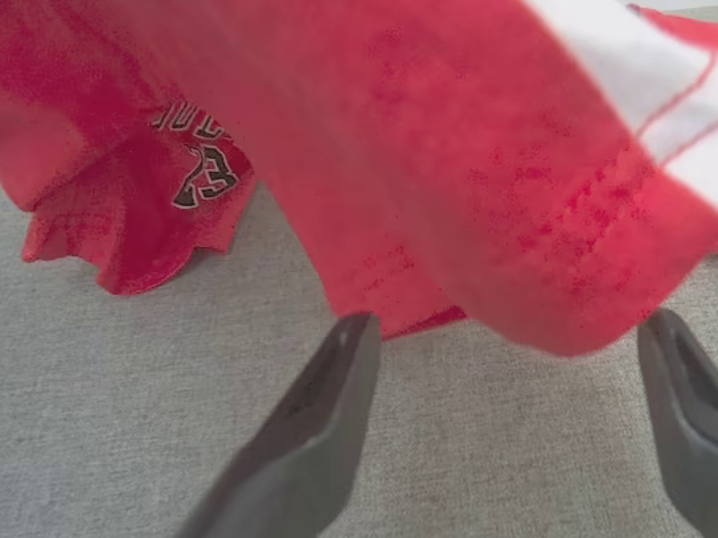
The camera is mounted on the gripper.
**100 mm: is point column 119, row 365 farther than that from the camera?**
yes

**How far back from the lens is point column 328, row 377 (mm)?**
98 mm

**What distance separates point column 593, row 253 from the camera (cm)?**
8.4 cm

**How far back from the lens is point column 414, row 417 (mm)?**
197 mm

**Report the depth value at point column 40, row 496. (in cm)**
20.9 cm

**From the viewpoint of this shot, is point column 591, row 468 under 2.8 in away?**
no

